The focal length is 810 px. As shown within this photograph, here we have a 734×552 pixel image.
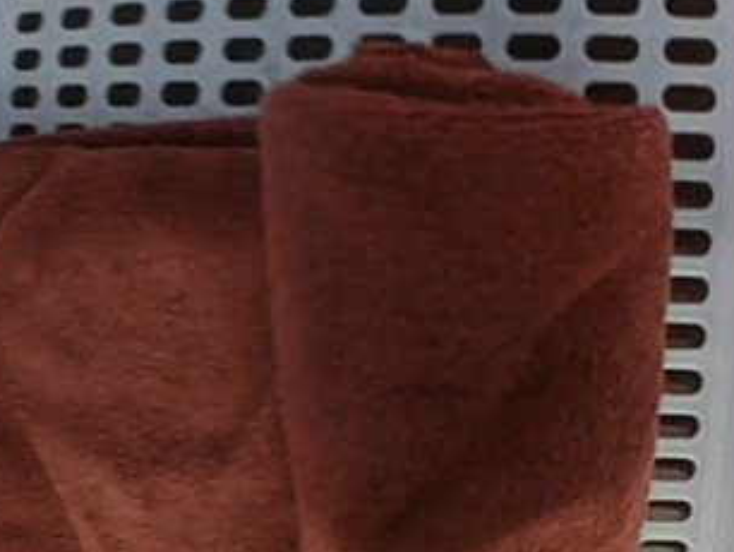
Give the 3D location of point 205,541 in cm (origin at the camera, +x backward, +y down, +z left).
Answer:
(-17.5, 6.0, 3.7)

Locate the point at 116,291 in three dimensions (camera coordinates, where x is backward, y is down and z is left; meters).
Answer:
(-0.174, 0.004, 0.056)

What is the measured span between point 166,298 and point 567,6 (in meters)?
0.103

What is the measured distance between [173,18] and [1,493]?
0.401 ft

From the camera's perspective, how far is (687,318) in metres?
0.152

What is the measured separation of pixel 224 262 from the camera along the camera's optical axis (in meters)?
0.164

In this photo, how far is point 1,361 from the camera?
181 mm

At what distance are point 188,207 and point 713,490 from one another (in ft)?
0.406

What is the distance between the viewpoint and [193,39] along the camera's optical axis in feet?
0.582

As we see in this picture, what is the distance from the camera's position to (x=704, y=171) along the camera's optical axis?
0.148 m

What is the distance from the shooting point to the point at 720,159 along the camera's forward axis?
0.481ft

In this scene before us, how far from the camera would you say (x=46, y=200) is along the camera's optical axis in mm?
174

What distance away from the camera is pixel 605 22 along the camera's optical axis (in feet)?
0.492

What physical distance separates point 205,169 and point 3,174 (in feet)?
0.179

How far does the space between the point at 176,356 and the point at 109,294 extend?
0.82 inches

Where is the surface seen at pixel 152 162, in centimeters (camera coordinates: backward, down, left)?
(-16.6, -2.3, 4.6)

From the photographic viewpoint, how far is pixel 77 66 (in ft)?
0.617
